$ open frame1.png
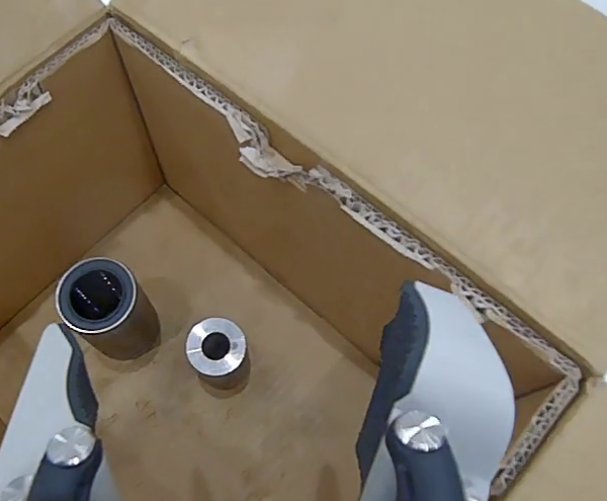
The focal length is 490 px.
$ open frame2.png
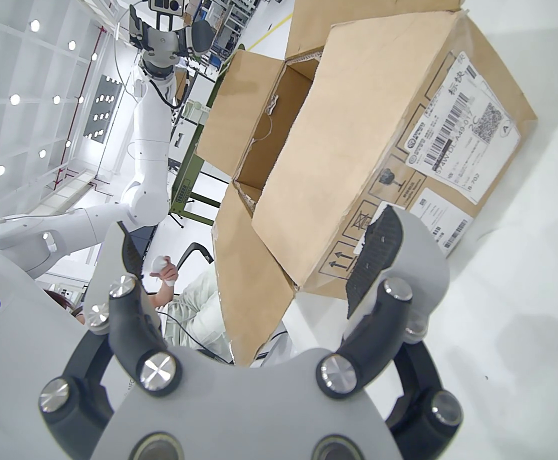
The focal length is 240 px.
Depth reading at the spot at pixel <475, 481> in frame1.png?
The spot at pixel <475, 481> in frame1.png lies at roughly 3.1 inches from the camera.
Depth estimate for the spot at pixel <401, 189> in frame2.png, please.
The spot at pixel <401, 189> in frame2.png appears at a camera distance of 7.6 inches.
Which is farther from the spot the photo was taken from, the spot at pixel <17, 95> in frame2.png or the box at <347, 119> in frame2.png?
Of the spot at pixel <17, 95> in frame2.png and the box at <347, 119> in frame2.png, the more remote from the camera is the spot at pixel <17, 95> in frame2.png.
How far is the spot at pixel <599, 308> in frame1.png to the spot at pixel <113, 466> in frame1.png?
The distance separating the spot at pixel <599, 308> in frame1.png and the spot at pixel <113, 466> in frame1.png is roughly 11.6 inches.
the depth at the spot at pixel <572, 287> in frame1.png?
Along the camera's viewing axis, the spot at pixel <572, 287> in frame1.png is 7.8 inches out.
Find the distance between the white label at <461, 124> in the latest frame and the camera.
The photo places the white label at <461, 124> in the latest frame at a depth of 7.2 inches.
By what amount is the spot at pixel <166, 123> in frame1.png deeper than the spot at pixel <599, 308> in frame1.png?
Compared with the spot at pixel <599, 308> in frame1.png, the spot at pixel <166, 123> in frame1.png is farther from the lens by 4.7 inches.
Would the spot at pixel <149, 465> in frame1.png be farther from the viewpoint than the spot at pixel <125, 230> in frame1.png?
no
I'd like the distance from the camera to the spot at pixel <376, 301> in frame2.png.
The distance between the lens and the spot at pixel <376, 301> in frame2.png is 3.0 inches.
